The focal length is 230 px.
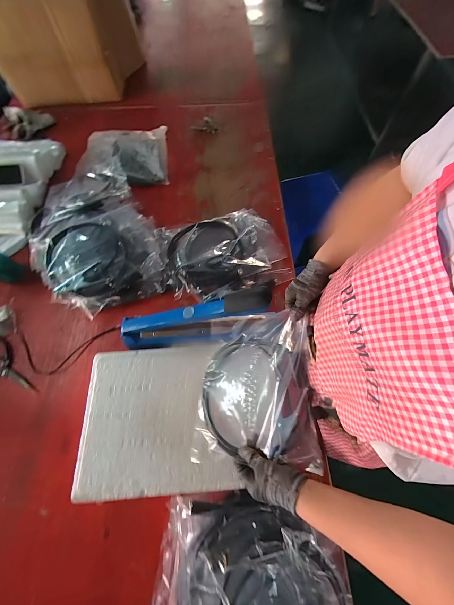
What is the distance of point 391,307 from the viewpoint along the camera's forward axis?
23.4 centimetres

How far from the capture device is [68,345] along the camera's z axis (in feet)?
2.081

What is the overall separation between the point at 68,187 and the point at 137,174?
26.9 cm

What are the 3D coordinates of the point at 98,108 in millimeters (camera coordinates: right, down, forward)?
(-574, -870, 1018)

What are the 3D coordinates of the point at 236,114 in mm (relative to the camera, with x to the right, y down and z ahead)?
(38, -772, 916)

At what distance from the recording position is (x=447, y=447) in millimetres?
186

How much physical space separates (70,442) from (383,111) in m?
2.042

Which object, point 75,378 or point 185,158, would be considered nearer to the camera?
point 75,378

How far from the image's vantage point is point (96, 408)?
0.517 meters

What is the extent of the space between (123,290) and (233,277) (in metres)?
0.307

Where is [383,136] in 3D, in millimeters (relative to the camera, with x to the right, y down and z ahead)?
(991, -1052, 1385)

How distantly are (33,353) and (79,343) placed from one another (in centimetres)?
12.1

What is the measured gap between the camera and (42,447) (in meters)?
0.532

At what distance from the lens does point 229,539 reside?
1.383 ft

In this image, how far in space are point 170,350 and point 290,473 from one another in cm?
34.5

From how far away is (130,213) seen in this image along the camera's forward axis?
73.3cm

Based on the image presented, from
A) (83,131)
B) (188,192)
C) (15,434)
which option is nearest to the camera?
(15,434)

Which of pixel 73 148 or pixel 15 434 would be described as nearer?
pixel 15 434

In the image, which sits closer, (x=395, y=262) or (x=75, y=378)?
(x=395, y=262)

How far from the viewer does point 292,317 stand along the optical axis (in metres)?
0.451

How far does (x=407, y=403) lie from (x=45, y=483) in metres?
0.689

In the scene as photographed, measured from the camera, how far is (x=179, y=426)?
0.495m

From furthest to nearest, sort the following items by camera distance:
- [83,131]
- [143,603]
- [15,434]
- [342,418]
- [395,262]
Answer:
[83,131] > [15,434] > [143,603] > [342,418] > [395,262]
